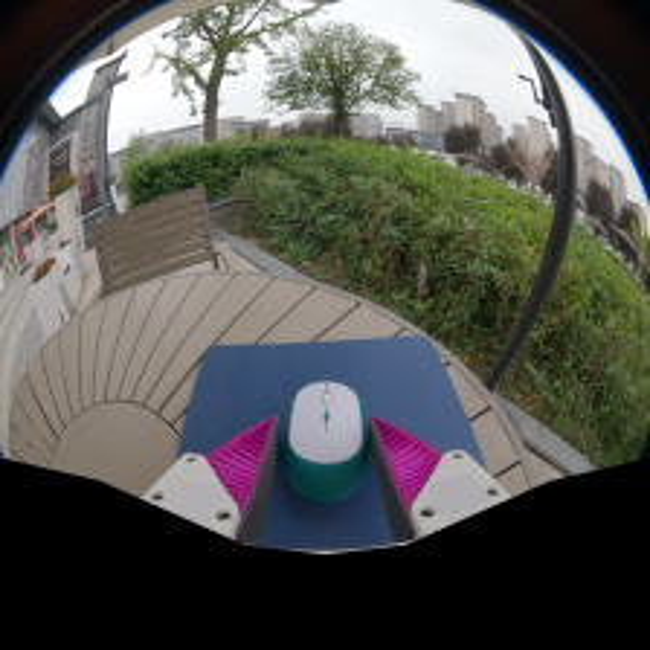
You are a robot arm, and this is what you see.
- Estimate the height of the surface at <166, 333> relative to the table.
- About 0.0 centimetres.
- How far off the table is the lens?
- About 19.2 centimetres.
